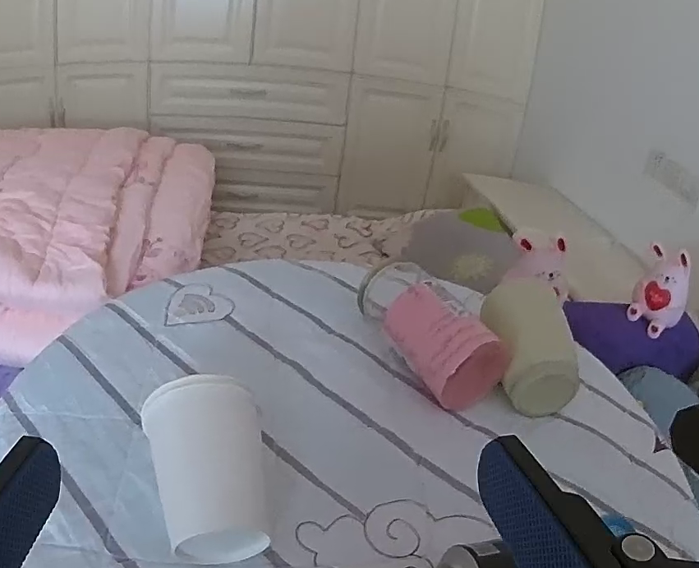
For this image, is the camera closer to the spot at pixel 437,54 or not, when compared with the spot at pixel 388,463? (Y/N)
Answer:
N.
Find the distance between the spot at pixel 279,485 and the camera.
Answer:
11.6 inches.
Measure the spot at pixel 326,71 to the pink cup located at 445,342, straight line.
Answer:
67.6 inches.
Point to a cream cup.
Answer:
532,357
